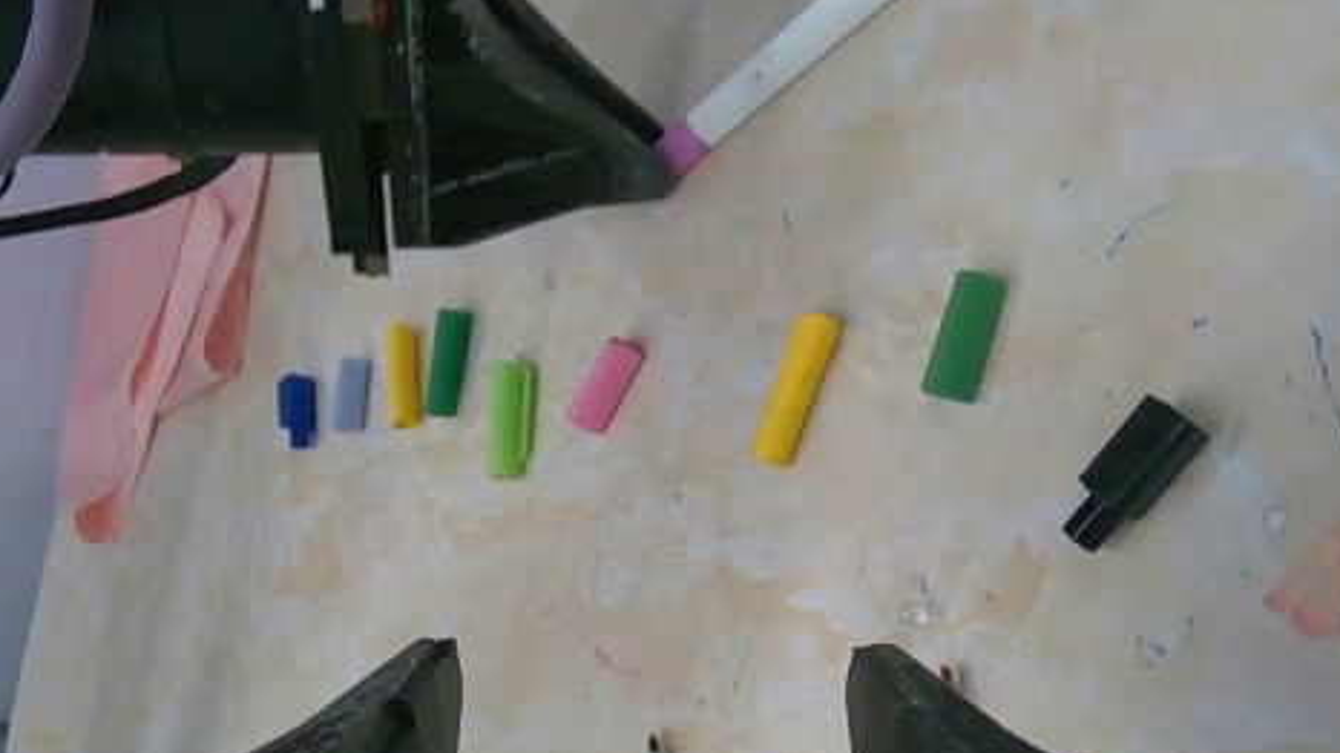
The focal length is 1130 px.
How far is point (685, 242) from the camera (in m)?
0.35
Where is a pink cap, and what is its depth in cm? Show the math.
Position in the image: (619, 360)
Endpoints: (580, 429), (632, 343)
Span in pixels = sqrt((632 - 580)^2 + (429 - 343)^2) = 100 px
True span ≈ 3.2 cm
Depth = focal length * true span / span in pixels = 1130 * 3.2 / 100 = 36.2 cm
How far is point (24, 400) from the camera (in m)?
0.77
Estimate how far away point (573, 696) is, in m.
0.36
